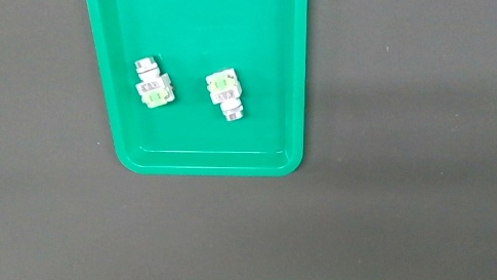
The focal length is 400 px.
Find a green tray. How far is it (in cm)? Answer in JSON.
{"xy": [201, 159], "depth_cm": 57.1}
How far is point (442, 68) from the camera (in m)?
0.50
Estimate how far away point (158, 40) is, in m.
0.51
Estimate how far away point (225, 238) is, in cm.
64.6
